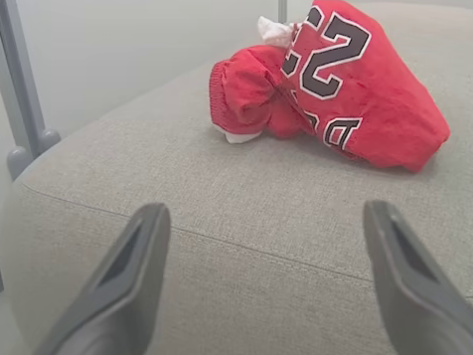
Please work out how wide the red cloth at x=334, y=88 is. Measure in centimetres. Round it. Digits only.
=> 12
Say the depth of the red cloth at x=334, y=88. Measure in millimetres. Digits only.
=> 433
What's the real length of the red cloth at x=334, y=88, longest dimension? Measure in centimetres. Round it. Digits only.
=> 18
